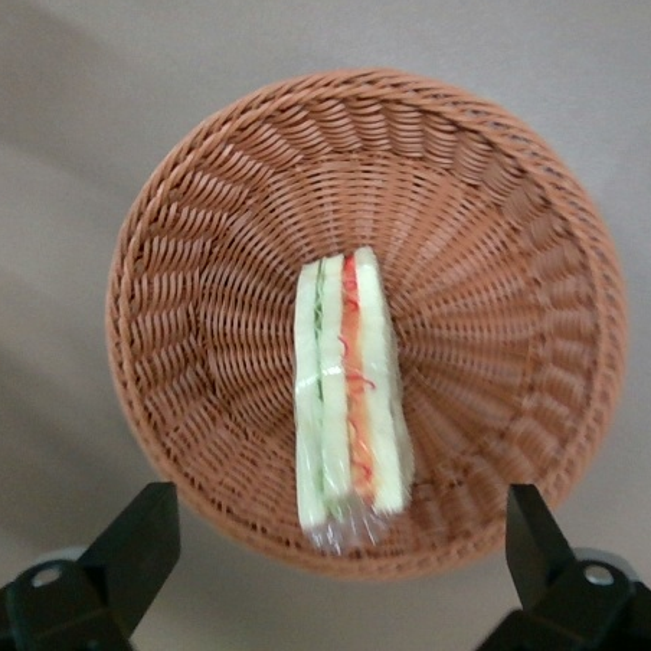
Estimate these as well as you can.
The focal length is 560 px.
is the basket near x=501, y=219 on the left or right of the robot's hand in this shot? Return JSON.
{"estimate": "right"}
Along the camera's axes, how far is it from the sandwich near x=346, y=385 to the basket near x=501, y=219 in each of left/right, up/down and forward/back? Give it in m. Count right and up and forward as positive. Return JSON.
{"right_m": 0.09, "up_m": 0.09, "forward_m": 0.06}
